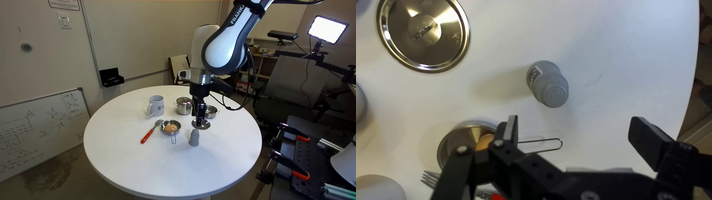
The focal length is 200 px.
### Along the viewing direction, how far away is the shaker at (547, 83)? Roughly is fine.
8 inches.

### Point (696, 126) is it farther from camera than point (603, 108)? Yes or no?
Yes.

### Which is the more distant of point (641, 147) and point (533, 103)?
Point (533, 103).

